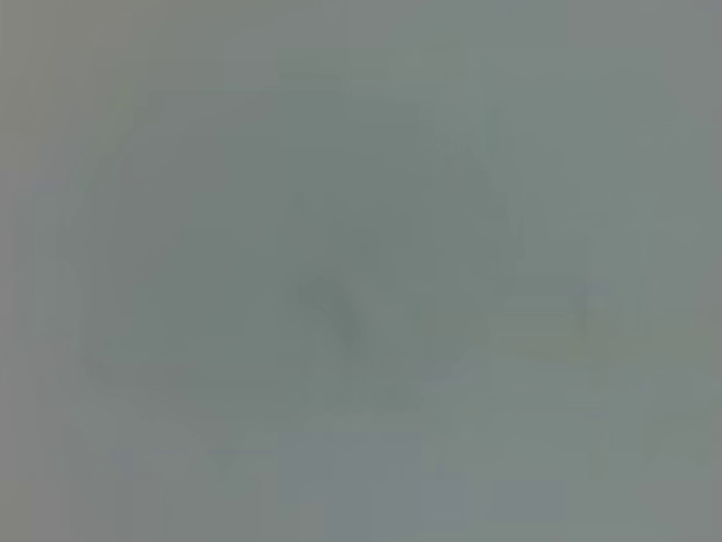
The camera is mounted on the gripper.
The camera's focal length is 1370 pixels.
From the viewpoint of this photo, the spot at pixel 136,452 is 37 cm away.
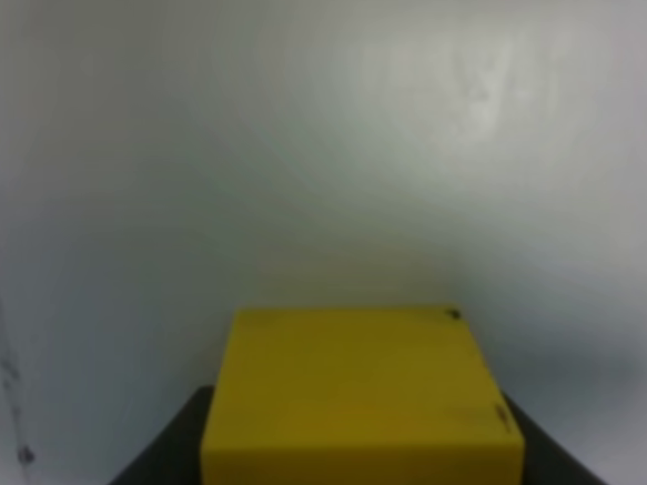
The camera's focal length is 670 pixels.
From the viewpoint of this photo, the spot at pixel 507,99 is 10 cm away.
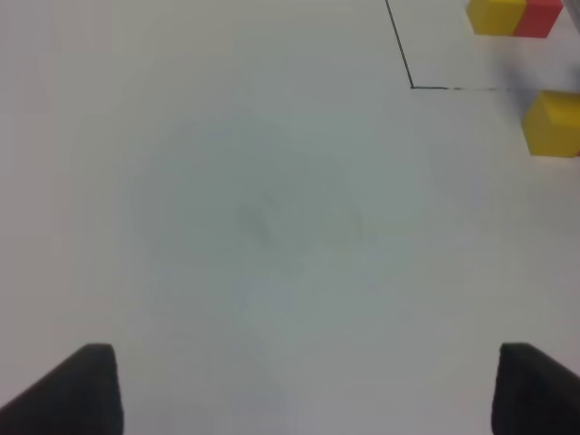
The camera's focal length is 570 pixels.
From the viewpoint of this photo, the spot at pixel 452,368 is 34 cm away.
